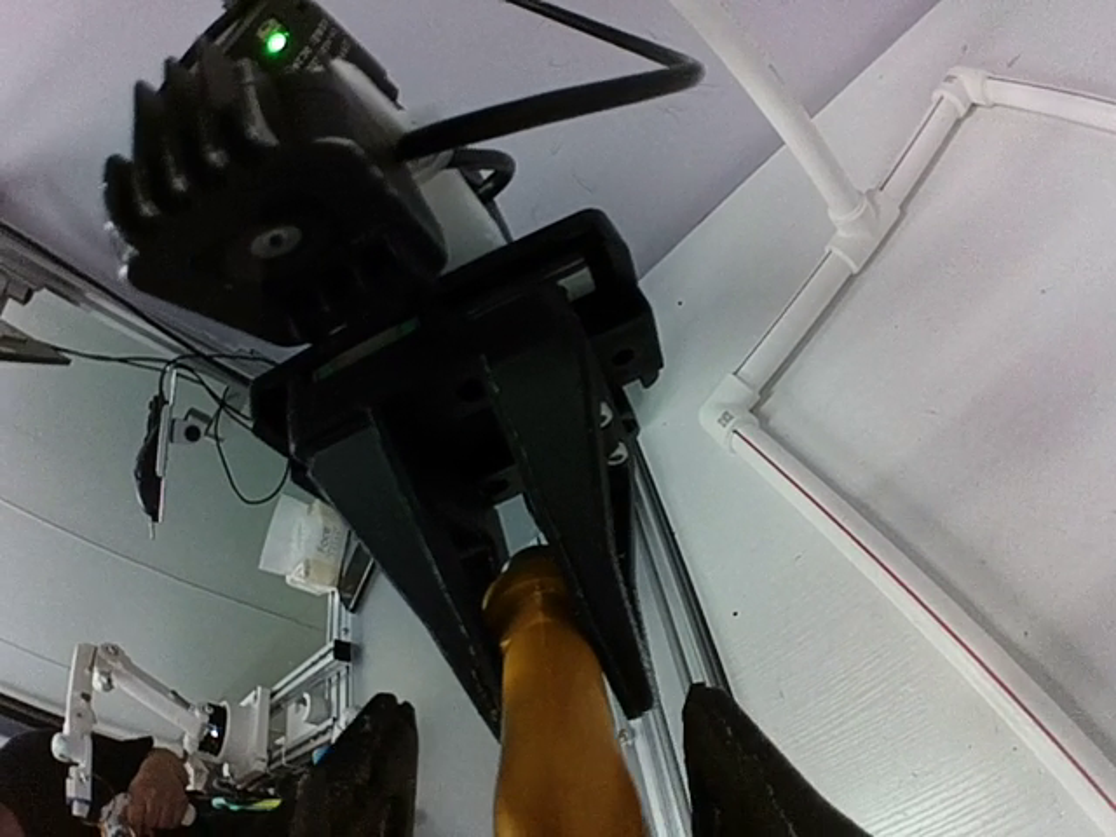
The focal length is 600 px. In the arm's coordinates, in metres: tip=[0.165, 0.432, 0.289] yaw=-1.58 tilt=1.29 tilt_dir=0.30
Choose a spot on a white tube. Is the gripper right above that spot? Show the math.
White tube: at (1029, 710)
Spot straight below the gripper: (558, 721)
Error right in the picture ≈ 0.059 m
Error up in the picture ≈ 0.002 m
Picture right, in the arm's axes = (cos(yaw), sin(yaw)) = (cos(-1.58), sin(-1.58)) = (-0.009, -1.000)
Picture up, in the arm's axes = (-sin(yaw), cos(yaw)) = (1.000, -0.009)
Move = error right × picture right + error up × picture up = 0.059 × (-0.009, -1.000) + 0.002 × (1.000, -0.009) = (0.001, -0.059) m
New position = tip + move = (0.165, 0.432) + (0.001, -0.059) = (0.166, 0.373) m
Distance to move = √(0.001² + (-0.059)²) = 0.059 m
Lined up (within 0.02 m)? 0.059 ≥ 0.02, so no
